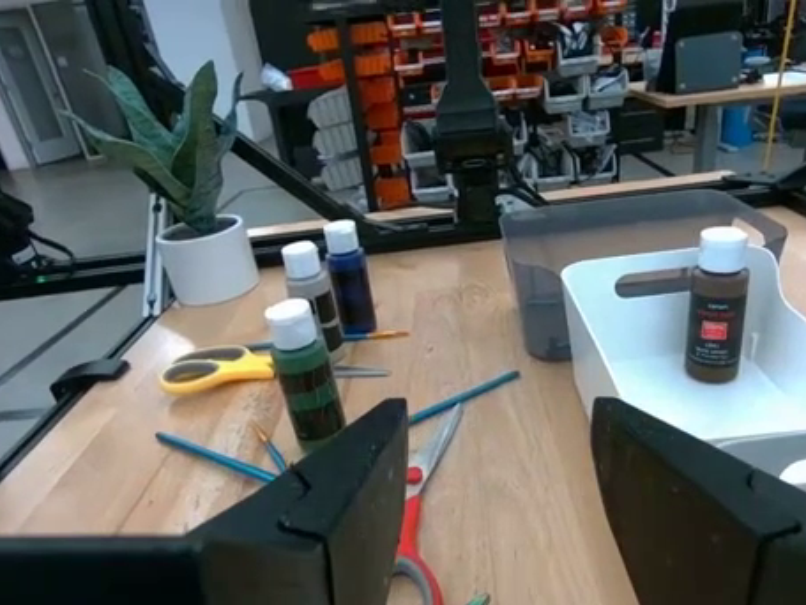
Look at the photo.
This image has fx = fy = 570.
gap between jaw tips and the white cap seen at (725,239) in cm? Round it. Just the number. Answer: 29
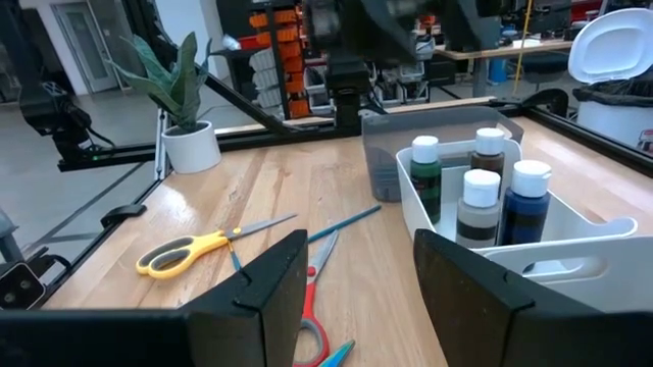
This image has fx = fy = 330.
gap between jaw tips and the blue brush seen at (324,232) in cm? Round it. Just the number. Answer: 29
